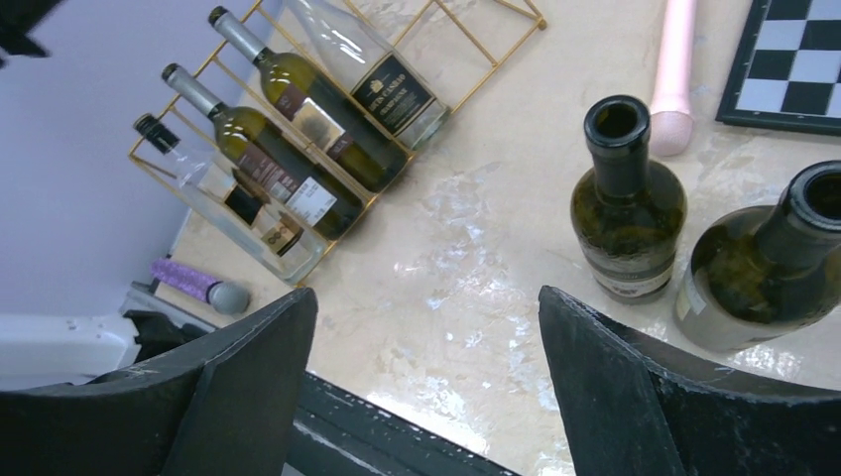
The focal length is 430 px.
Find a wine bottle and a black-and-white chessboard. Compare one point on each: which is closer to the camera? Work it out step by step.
Wine bottle: pixel (296, 180), depth ≈ 54.6 cm
Black-and-white chessboard: pixel (783, 81), depth ≈ 42.3 cm
Compare the depths: 42.3 < 54.6
Answer: black-and-white chessboard
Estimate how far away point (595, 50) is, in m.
0.547
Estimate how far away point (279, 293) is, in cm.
65.1
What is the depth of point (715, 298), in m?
0.253
